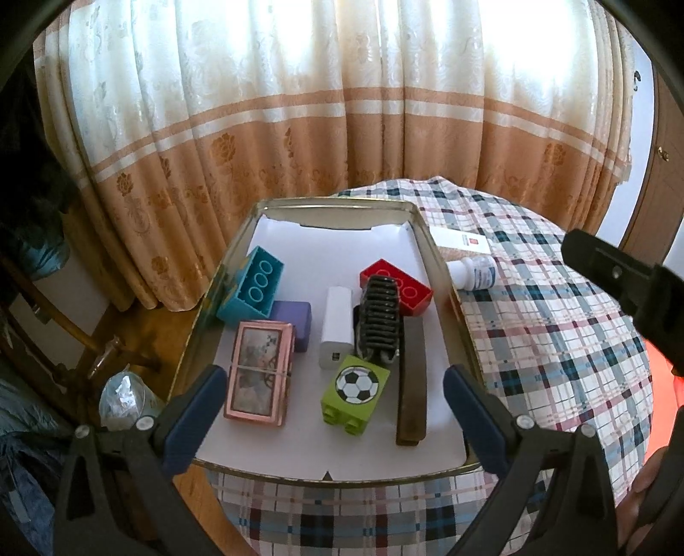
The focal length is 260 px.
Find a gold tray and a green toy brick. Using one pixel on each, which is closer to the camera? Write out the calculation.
Gold tray: pixel (338, 213), depth ≈ 31.7 cm
Green toy brick: pixel (350, 398), depth ≈ 14.7 cm
Compare the depths: 14.7 < 31.7
Answer: green toy brick
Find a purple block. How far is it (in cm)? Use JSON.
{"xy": [295, 313], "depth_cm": 20.8}
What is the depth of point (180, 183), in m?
0.605
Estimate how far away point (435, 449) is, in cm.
14.6
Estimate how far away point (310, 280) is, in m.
0.263
